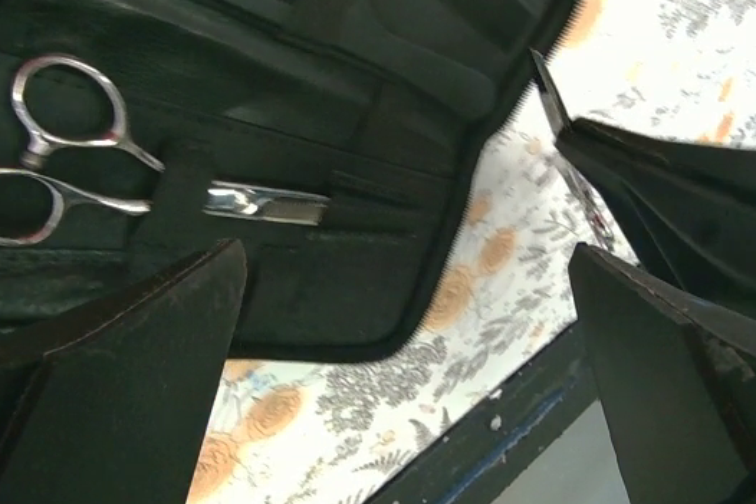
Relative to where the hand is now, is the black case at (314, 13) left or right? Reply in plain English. Easy: left.
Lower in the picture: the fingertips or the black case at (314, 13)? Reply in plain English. In the picture, the fingertips appear lower than the black case at (314, 13).
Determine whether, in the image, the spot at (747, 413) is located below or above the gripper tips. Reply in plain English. In the image, the spot at (747, 413) is below the gripper tips.
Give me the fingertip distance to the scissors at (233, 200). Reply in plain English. I'd put it at 0.078m.
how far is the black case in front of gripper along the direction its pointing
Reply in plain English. Estimated 0.084m.
